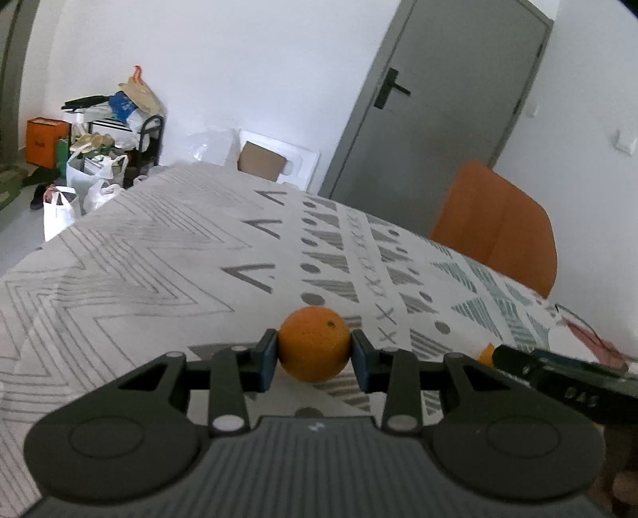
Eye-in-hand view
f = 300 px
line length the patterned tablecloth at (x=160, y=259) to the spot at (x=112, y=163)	136.0cm.
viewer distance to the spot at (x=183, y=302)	18.4cm.
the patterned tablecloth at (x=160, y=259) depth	20.8cm.
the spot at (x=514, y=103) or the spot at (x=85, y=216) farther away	The spot at (x=514, y=103).
